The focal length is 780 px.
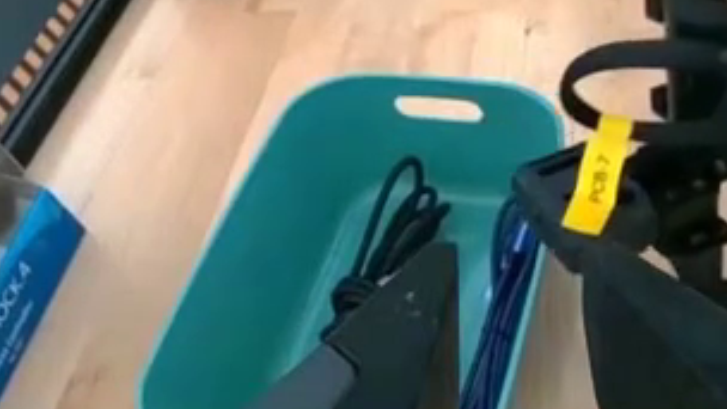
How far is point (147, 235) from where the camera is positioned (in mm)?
500

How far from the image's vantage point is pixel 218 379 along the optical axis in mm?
367

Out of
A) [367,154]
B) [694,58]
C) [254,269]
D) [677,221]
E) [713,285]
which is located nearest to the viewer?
[694,58]

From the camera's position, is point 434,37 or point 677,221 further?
point 434,37

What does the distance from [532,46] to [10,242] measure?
0.337 metres

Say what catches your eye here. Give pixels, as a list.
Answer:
- blue-purple cable (501, 309)
- black cable (393, 230)

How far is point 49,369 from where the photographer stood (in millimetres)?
461

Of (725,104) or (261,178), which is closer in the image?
(725,104)

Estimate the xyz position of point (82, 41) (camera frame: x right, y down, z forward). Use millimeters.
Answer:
(-218, -128, 623)

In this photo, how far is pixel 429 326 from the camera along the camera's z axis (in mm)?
79

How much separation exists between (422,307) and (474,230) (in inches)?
13.63

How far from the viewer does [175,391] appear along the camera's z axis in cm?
34.3

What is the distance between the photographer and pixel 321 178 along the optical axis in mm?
433

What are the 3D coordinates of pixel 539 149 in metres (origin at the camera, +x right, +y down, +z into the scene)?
(0.089, -0.028, 0.383)

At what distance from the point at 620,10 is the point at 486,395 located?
28.1 cm

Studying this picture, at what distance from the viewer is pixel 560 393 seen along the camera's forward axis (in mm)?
365

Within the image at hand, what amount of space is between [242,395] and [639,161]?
0.705ft

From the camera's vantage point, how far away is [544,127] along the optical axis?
37.1cm
